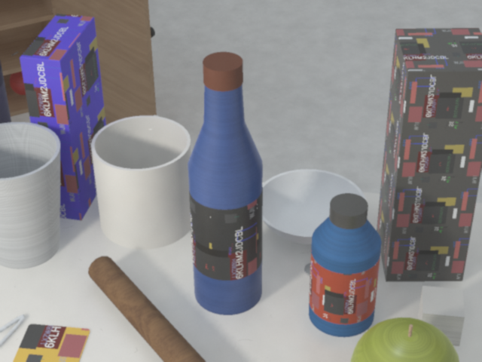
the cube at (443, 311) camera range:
777 mm.
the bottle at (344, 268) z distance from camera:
756 mm.
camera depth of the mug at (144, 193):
857 mm.
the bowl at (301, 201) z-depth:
942 mm.
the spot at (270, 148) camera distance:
2552 mm.
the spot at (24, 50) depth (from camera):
2703 mm.
